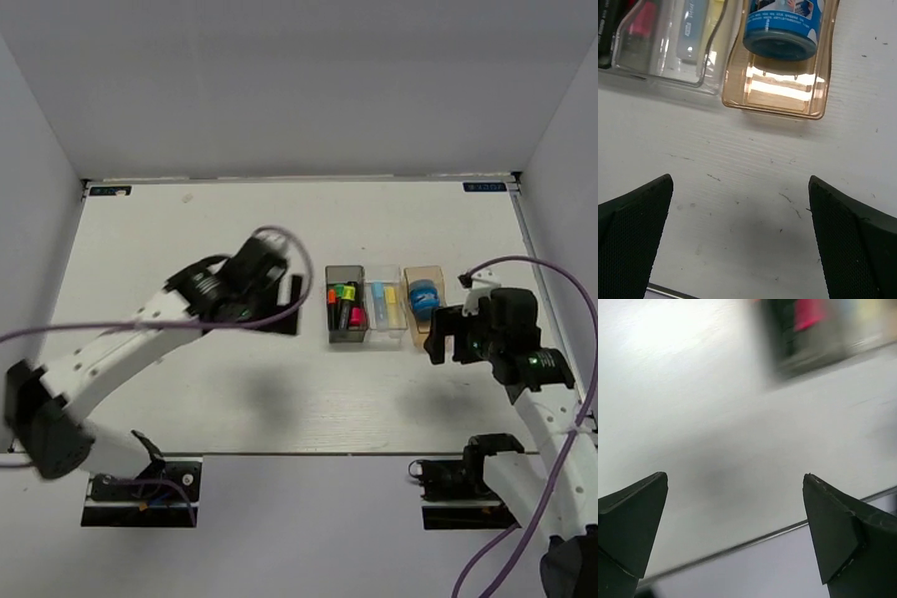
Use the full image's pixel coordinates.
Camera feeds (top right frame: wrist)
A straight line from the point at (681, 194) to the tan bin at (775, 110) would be 13.8 centimetres long.
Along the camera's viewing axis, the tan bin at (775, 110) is 25.1 centimetres out.
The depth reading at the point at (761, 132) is 25.5 centimetres.
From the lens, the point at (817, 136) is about 24.7 centimetres away.
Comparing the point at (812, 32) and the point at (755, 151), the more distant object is the point at (755, 151).
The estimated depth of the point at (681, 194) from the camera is 27.2 centimetres.
